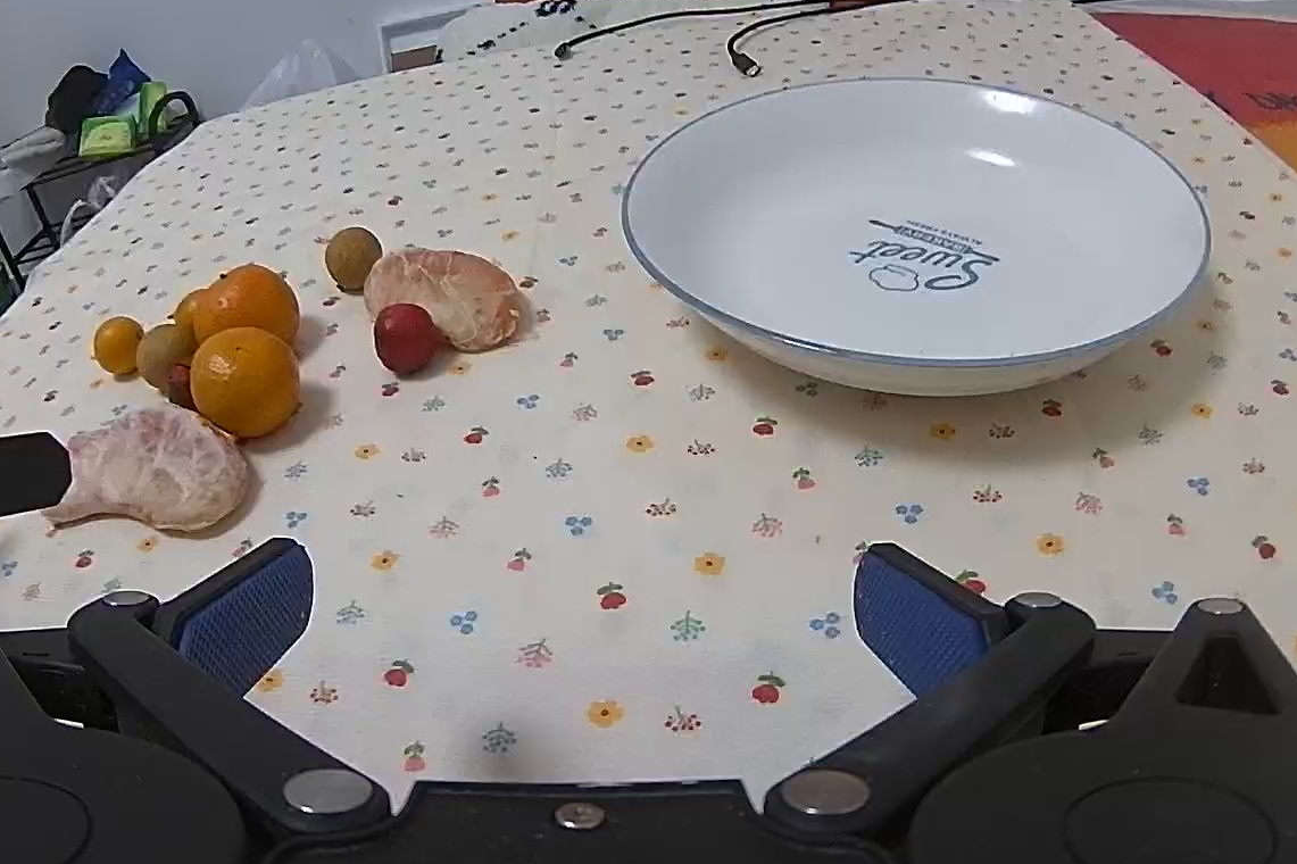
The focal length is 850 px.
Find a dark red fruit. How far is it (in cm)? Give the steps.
Location: (406, 339)
Endpoints: (407, 304), (407, 373)
Span in the image = 373 - 304 = 69 px
True span ≈ 2.4 cm
Distance from the camera = focal length * true span / span in the image = 850 * 2.4 / 69 = 29.6 cm
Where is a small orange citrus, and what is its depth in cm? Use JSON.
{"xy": [115, 339], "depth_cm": 32.6}
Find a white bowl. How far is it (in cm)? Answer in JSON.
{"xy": [898, 237], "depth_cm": 30.5}
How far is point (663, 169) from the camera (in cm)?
31.3
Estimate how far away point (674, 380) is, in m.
0.27
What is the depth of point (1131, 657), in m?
0.07
